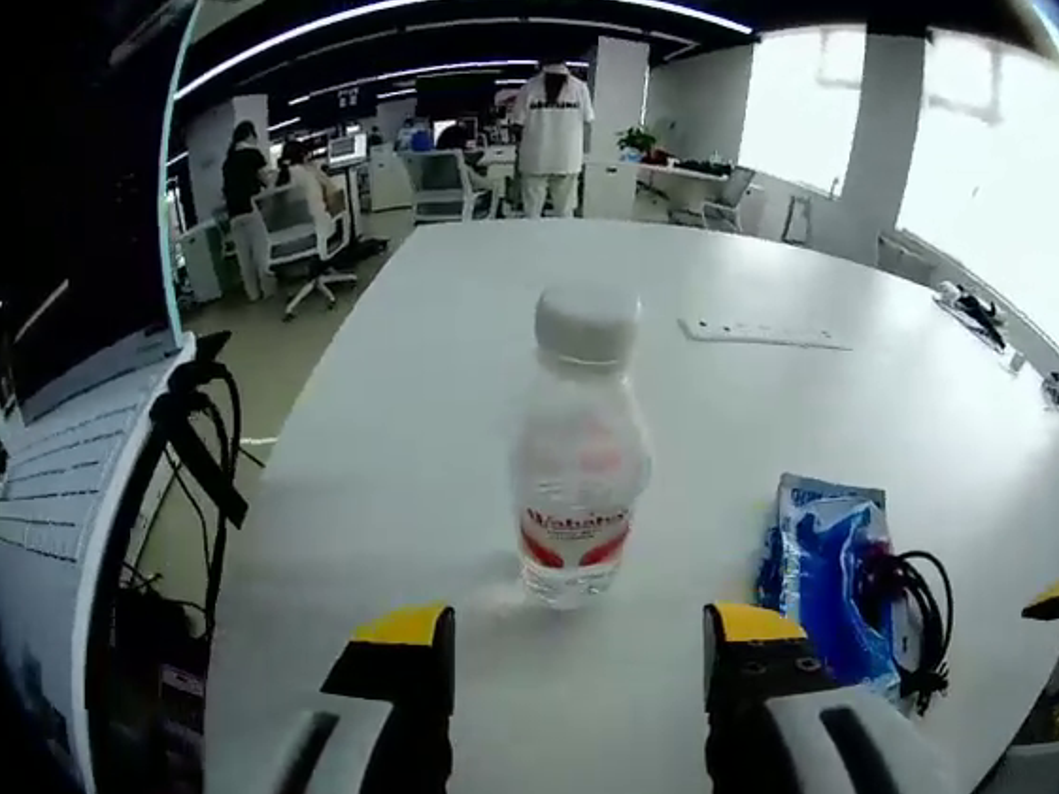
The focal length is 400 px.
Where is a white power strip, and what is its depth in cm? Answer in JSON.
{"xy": [701, 329], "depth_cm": 48.2}
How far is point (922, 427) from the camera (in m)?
0.381
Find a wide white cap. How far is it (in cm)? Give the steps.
Position in the image: (582, 323)
Edges: (535, 324), (637, 324)
Apparent size = 637 - 535 = 102 px
Physical size ≈ 2.9 cm
Distance = focal length · physical size / apparent size = 400 · 2.9 / 102 = 11.4 cm
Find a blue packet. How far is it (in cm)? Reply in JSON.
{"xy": [829, 527], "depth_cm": 22.5}
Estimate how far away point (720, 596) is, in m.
0.228
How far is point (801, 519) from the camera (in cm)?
23.1
